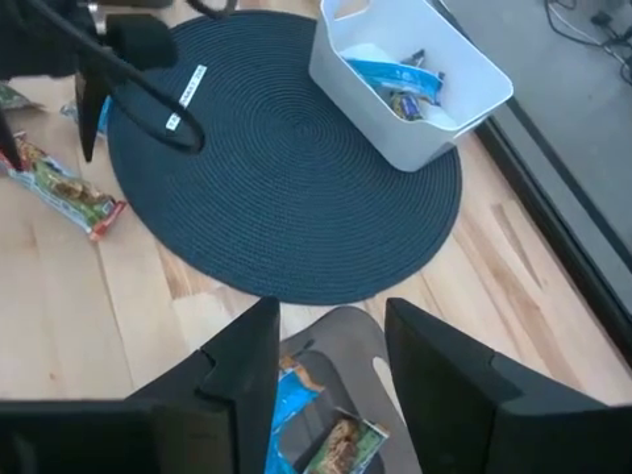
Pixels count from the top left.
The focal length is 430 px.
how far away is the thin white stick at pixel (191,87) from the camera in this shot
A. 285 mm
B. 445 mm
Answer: B. 445 mm
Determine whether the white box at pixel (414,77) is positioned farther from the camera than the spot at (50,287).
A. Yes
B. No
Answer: A. Yes
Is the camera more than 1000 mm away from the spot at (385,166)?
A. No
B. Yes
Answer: A. No
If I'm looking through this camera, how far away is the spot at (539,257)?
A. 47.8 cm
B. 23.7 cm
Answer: A. 47.8 cm
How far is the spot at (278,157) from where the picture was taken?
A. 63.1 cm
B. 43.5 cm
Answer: B. 43.5 cm
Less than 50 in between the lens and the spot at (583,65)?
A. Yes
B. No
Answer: B. No
